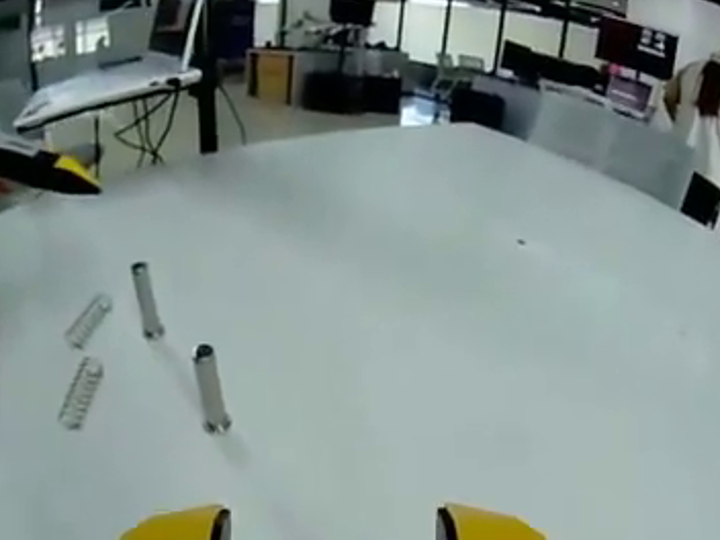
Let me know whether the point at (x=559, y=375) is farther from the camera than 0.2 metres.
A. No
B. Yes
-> B
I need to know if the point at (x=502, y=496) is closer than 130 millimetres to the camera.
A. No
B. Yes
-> A
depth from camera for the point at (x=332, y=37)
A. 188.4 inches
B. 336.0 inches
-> A
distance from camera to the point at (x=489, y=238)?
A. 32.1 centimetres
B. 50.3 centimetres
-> B
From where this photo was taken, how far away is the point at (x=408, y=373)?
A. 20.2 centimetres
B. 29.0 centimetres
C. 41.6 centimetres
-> B
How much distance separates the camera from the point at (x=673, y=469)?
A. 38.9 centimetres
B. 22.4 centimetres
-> B
